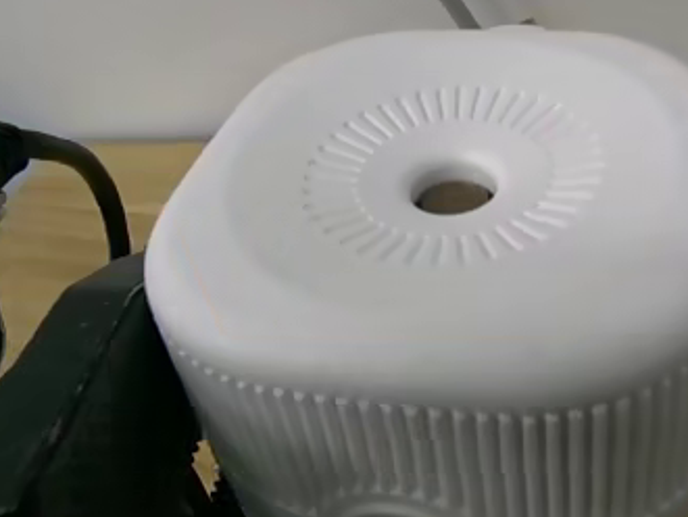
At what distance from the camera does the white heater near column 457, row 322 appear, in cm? Approx. 6.4 cm.
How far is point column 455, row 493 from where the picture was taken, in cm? Approx. 6.9 cm.
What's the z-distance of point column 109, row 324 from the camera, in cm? Approx. 8.0 cm.
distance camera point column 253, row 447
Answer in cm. Approx. 7.5 cm.
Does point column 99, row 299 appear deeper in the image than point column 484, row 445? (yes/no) Yes.
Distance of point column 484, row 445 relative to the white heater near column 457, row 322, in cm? Approx. 1.0 cm.
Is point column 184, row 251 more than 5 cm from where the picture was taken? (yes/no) Yes.
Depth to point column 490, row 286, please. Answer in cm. Approx. 6.6 cm.
